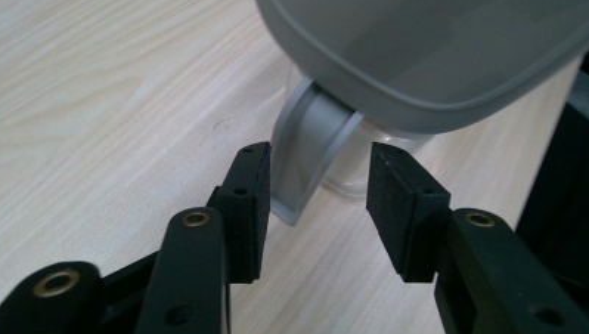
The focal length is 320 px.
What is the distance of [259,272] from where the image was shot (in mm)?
86

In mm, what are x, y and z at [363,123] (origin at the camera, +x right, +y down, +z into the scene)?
(22, -14, 103)

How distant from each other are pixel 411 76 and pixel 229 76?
0.513 ft

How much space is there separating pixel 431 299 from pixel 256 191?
0.433 feet

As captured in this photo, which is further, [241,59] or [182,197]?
[241,59]

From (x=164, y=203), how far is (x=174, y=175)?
0.017 metres

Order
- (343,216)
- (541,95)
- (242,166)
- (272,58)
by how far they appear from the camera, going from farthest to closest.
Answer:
(541,95) > (272,58) > (343,216) > (242,166)

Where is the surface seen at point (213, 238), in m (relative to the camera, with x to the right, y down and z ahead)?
(-0.018, 0.016, 0.070)

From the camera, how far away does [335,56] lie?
0.087 metres

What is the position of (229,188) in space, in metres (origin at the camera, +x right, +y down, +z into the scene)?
(-0.017, 0.005, 0.082)

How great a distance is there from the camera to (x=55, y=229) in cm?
15.5

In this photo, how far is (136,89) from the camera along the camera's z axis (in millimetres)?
198

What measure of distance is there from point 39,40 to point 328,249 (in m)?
0.220

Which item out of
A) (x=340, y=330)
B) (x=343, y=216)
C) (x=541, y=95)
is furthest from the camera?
(x=541, y=95)

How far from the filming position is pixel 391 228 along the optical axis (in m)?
0.091

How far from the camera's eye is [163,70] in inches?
8.16

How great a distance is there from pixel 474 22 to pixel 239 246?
2.91 inches

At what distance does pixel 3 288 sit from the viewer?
0.141 m

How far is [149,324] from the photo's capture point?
0.163ft

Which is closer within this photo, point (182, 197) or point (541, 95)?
point (182, 197)

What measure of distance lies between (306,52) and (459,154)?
0.162 m

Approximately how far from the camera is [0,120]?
0.578 ft
